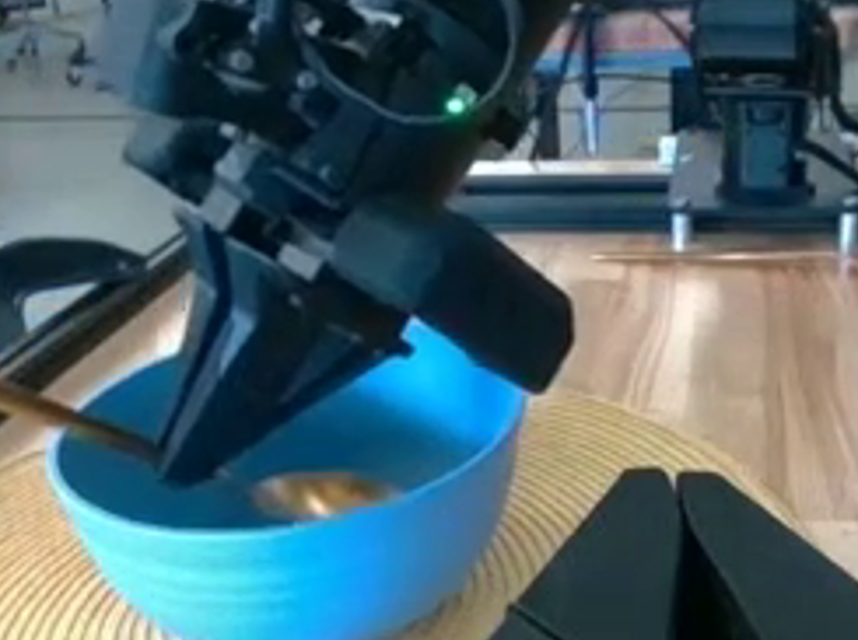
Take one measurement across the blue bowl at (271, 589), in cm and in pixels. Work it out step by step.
Actual size ~ 13.0 cm
Edge pixels: (104, 576), (514, 446)
Apparent size = sqrt((514 - 104)**2 + (576 - 446)**2) = 430 px
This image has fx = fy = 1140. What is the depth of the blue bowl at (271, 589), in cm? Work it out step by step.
Depth = focal length * actual size / apparent size = 1140 * 13.0 / 430 = 34.5 cm
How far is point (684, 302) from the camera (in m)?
0.673
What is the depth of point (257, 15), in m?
0.298
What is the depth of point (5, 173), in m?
4.528
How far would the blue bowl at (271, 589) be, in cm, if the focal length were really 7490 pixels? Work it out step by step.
Depth = focal length * actual size / apparent size = 7490 * 13.0 / 430 = 226.4 cm
